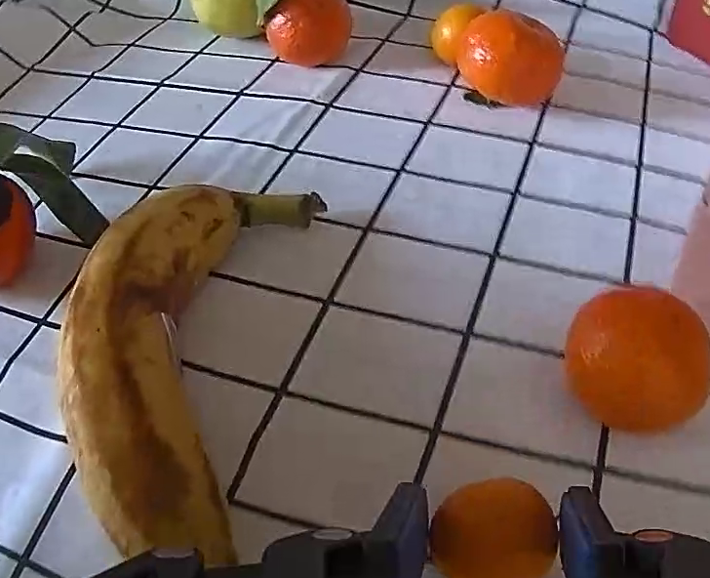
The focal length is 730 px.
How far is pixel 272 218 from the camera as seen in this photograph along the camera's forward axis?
0.862 feet

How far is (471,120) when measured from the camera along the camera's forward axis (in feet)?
1.052

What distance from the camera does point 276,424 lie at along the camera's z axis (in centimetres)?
20.7

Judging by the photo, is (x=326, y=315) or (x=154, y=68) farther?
(x=154, y=68)

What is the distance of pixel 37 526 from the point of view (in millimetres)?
183

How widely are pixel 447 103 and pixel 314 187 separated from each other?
8.7 cm

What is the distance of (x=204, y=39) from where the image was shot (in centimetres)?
39.5

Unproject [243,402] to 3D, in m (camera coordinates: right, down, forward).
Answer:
(-0.034, 0.033, 0.213)

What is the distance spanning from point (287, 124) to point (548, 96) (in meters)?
0.119

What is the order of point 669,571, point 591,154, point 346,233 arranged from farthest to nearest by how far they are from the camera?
point 591,154 > point 346,233 > point 669,571

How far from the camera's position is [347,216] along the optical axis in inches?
10.74

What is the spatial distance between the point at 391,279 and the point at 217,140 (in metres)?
0.119

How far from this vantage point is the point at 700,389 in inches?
6.96

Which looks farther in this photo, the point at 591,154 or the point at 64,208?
the point at 591,154

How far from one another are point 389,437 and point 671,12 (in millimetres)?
329

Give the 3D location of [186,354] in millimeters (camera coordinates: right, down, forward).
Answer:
(-54, 20, 227)

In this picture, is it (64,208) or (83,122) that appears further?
(83,122)

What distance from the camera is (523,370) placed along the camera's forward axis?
0.217m

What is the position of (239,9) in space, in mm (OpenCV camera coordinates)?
(-64, -144, 358)

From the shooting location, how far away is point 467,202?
0.277 m

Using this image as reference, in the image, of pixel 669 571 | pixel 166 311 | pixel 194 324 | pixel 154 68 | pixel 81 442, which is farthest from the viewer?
pixel 154 68

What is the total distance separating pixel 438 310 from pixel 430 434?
0.049m

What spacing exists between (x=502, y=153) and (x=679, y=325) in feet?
0.463
